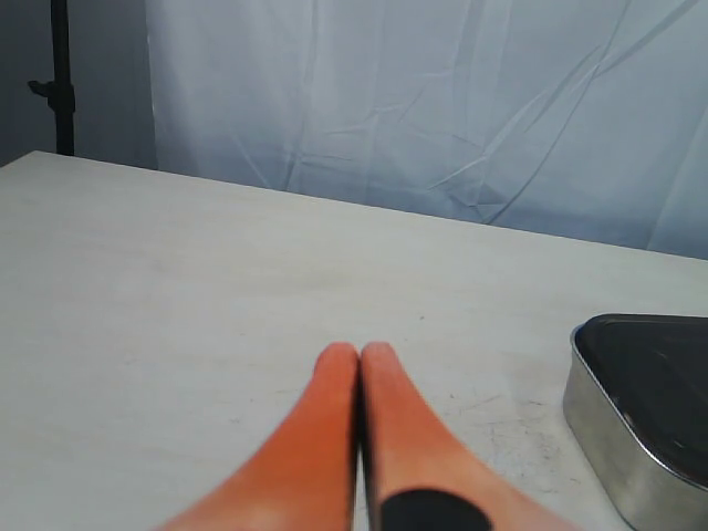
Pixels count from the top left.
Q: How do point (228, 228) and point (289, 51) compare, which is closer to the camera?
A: Point (228, 228).
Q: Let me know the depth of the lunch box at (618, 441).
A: 32.4 cm.
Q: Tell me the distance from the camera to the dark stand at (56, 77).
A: 70.4 cm.
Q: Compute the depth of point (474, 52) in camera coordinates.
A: 66.6 cm.
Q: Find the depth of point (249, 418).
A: 36.2 cm.
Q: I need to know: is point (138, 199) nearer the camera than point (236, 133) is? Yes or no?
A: Yes.
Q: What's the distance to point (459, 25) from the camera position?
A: 65.4 cm.
